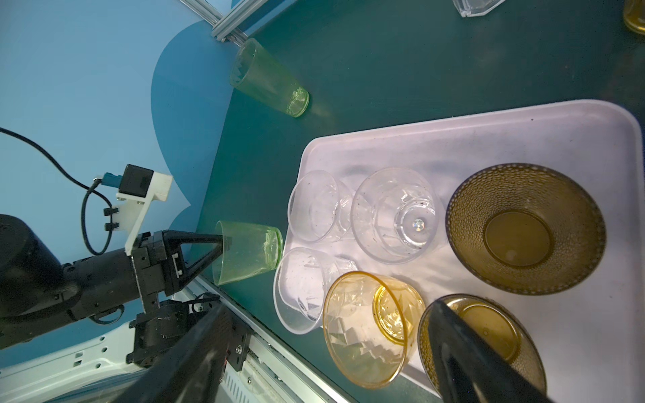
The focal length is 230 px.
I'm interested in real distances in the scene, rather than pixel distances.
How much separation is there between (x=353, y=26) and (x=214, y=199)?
0.526 metres

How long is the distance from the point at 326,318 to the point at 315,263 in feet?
0.442

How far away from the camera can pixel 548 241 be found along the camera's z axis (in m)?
0.197

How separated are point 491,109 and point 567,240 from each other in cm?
14.7

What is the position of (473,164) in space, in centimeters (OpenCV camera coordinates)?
(16.8, -2.8, 25.1)

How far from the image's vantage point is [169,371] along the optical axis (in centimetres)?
6.3

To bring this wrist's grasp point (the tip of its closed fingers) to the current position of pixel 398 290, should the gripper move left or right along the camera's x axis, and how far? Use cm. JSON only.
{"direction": "right", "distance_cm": 6.8}

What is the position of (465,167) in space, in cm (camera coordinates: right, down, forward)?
(16.2, -2.5, 25.5)

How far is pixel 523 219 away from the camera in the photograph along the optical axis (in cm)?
21.1

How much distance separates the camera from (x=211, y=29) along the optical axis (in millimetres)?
693

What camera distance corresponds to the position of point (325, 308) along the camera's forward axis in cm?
22.6

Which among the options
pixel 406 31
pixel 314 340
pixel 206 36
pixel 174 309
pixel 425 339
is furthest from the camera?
pixel 206 36

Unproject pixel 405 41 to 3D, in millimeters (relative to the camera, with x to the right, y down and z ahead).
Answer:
(129, -214, 348)

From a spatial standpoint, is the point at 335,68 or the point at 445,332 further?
the point at 335,68

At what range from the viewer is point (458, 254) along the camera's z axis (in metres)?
0.158

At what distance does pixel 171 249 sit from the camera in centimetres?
26.5

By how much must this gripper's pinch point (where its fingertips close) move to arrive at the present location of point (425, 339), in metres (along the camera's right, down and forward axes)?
(0.082, 0.059, 0.084)

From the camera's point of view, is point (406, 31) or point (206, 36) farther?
point (206, 36)

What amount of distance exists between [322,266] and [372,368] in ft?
0.519

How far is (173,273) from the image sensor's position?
26.0 centimetres

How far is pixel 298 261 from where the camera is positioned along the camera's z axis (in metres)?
0.382

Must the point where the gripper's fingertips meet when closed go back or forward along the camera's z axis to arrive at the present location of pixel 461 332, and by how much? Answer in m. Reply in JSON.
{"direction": "back", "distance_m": 0.019}

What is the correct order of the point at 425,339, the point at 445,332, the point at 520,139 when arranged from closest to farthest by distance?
1. the point at 445,332
2. the point at 425,339
3. the point at 520,139

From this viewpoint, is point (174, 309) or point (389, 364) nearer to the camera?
point (389, 364)

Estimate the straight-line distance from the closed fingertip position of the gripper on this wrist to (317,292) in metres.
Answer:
0.263

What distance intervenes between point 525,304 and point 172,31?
0.892 meters

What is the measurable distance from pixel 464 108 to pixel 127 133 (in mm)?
736
